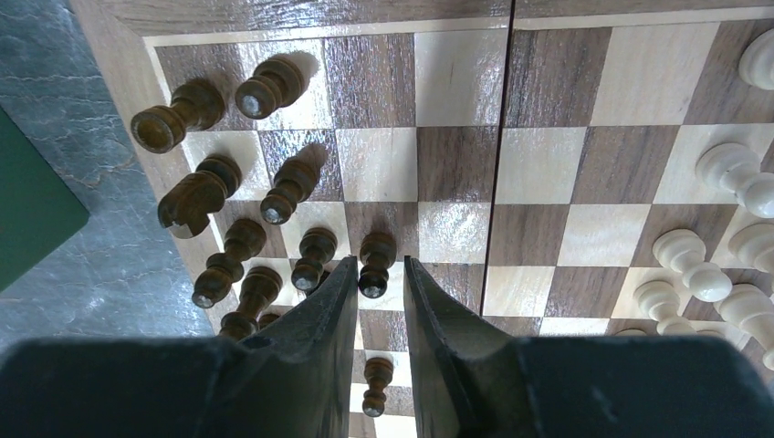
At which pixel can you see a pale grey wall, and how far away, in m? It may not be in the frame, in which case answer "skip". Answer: skip
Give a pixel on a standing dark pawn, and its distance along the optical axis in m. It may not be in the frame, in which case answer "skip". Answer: (375, 260), 0.157 m
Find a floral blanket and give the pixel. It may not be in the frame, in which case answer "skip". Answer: skip
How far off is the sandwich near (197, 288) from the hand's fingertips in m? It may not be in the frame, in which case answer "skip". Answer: skip
